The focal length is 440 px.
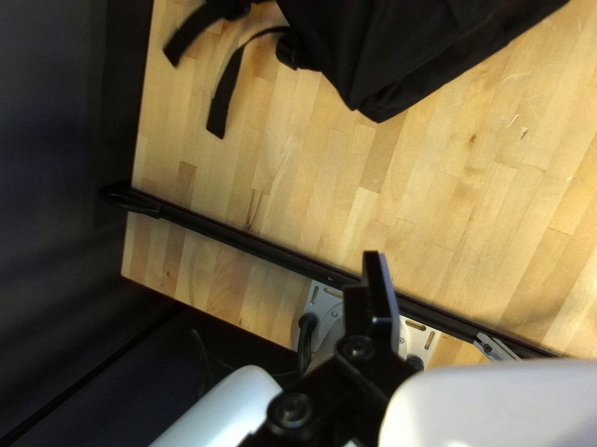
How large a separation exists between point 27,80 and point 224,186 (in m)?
0.32

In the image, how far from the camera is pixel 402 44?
41.3cm

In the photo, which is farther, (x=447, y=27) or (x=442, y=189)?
(x=442, y=189)

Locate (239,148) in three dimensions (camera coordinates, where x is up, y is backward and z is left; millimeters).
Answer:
(103, -603, 79)

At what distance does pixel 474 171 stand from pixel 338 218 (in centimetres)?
18.1

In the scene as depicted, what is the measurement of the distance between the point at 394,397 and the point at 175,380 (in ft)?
3.41

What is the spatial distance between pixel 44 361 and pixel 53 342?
37mm

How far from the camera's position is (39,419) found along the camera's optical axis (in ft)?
2.74

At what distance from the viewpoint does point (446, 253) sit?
539 mm

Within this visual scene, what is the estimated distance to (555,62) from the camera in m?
0.44

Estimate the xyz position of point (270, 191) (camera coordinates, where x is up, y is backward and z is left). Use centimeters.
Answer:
(4.4, -60.5, 3.8)

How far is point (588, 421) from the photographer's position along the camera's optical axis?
6.4 cm

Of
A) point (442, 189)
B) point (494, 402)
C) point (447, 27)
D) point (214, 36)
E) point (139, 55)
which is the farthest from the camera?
point (139, 55)

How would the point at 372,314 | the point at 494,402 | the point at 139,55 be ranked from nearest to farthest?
the point at 494,402 → the point at 372,314 → the point at 139,55

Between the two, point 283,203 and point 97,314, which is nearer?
point 283,203

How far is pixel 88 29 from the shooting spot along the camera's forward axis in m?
0.71

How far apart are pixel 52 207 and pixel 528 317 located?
747 millimetres

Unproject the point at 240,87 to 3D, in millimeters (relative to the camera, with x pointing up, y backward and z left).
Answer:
(178, -580, 75)

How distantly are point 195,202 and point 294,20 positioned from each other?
0.30 metres

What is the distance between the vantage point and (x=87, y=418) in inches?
33.90

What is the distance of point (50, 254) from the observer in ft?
2.56

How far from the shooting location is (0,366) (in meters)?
0.76
